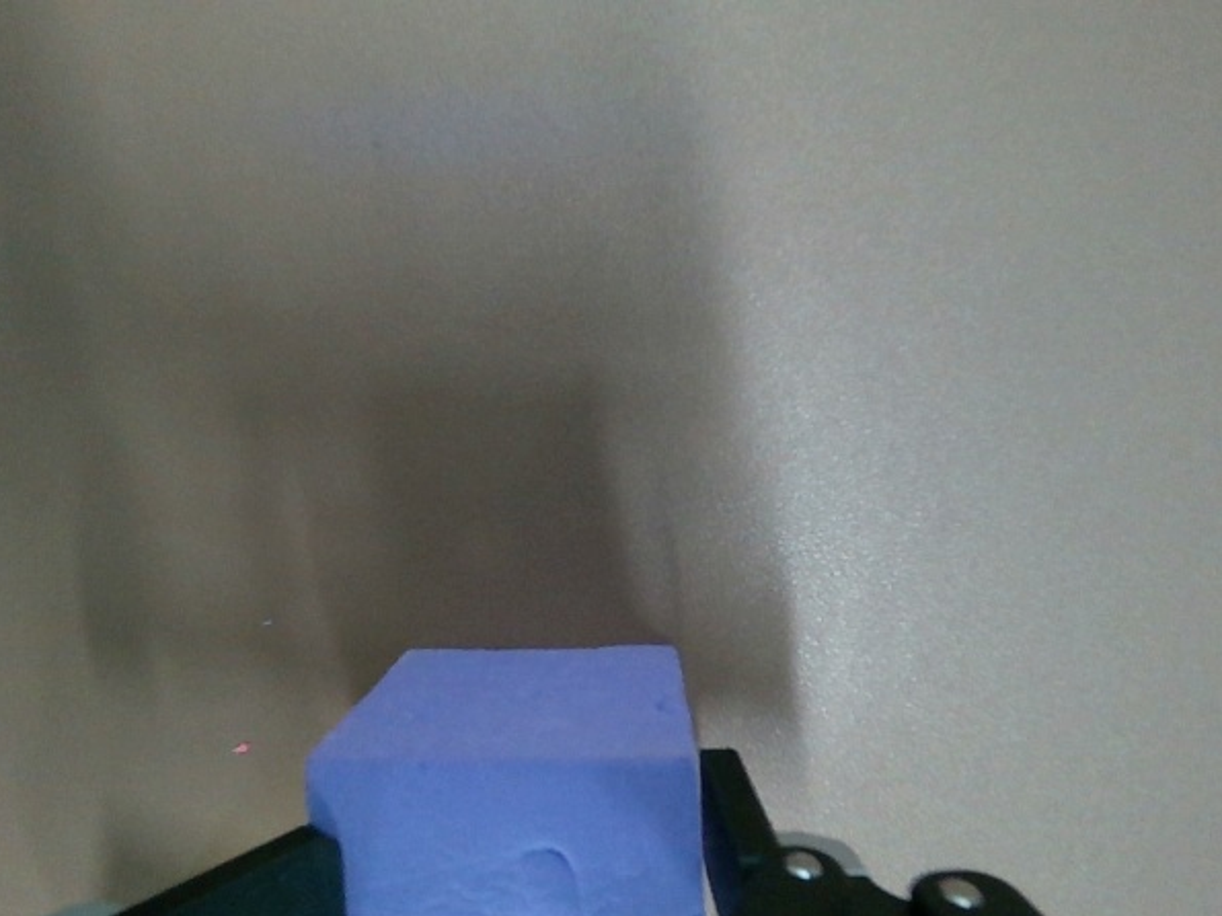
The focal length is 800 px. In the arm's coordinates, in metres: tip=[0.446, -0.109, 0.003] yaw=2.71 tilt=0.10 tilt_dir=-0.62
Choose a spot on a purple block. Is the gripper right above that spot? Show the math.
Purple block: at (506, 795)
Where the gripper would land: (519, 785)
Gap right in the image ≈ 0.005 m
Gap up in the image ≈ 0.019 m
Image right, in the arm's axes = (cos(yaw), sin(yaw)) = (cos(2.71), sin(2.71)) = (-0.908, 0.418)
Image up, in the arm's axes = (-sin(yaw), cos(yaw)) = (-0.418, -0.908)
Move = gap right × image right + gap up × image up = 0.005 × (-0.908, 0.418) + 0.019 × (-0.418, -0.908) = (-0.012, -0.015) m
New position = tip + move = (0.446, -0.109) + (-0.012, -0.015) = (0.434, -0.124) m
Length of the move = √((-0.012)² + (-0.015)²) = 0.019 m
Lined up (within 0.02 m)? 0.019 < 0.02, so yes
